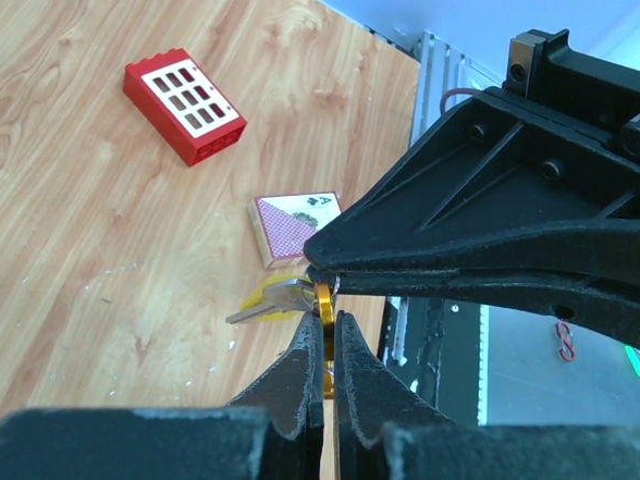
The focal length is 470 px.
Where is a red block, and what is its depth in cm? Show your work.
Pixel: (196, 120)
Endpoints: (144, 60), (221, 148)
Apparent size = √((221 − 144)² + (148 − 60)²) = 117 px
Actual size ≈ 10.2 cm
Depth = focal length × actual size / apparent size = 470 × 10.2 / 117 = 41.0 cm
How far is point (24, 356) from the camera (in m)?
0.323
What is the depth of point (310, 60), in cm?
56.9
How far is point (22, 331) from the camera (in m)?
0.328
